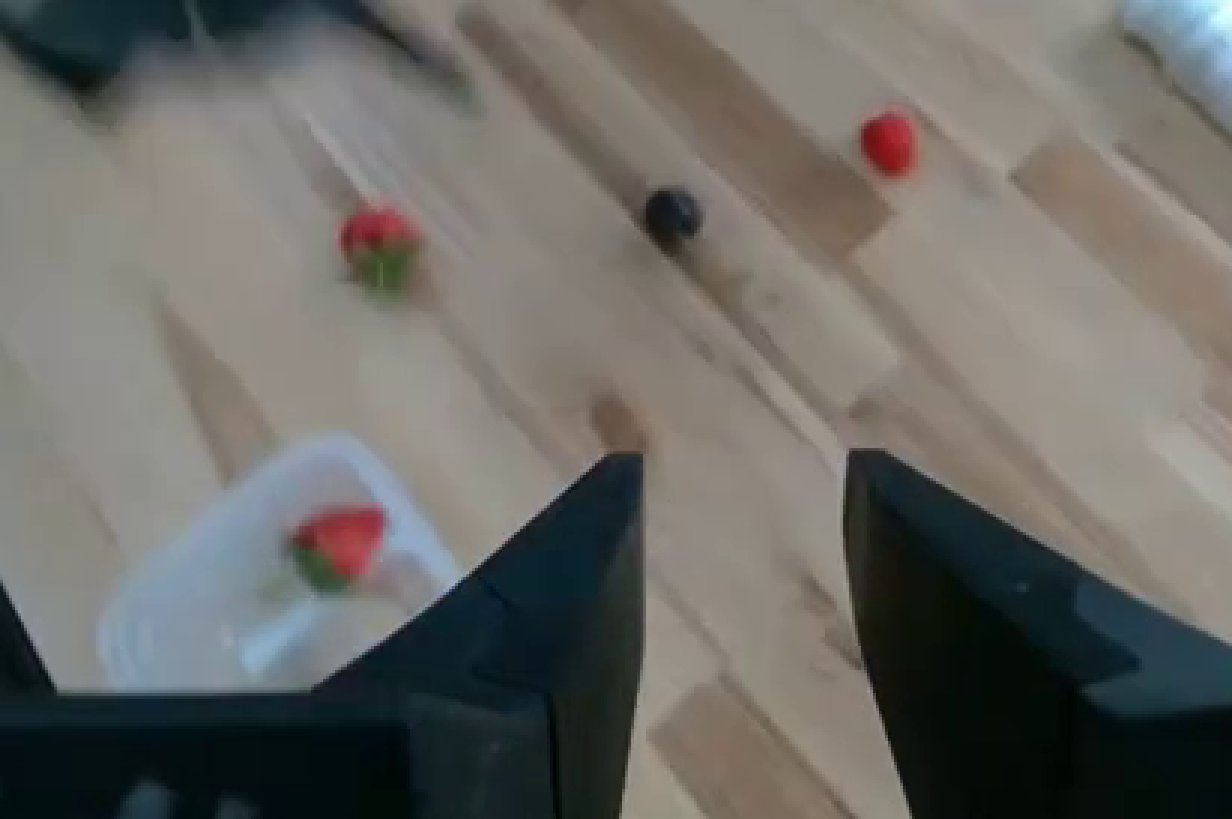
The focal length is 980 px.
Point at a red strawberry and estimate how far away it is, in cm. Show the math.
Location: (336, 542)
Edges: (301, 568), (384, 521)
Apparent size = √((384 − 301)² + (568 − 521)²) = 95 px
Real size ≈ 3.6 cm
Distance from the camera = focal length × real size ÷ apparent size = 980 × 3.6 ÷ 95 = 37.1 cm
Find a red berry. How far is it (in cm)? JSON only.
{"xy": [889, 138], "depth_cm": 42.2}
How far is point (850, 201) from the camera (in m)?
0.43
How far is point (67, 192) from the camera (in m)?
0.50
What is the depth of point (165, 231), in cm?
47.8
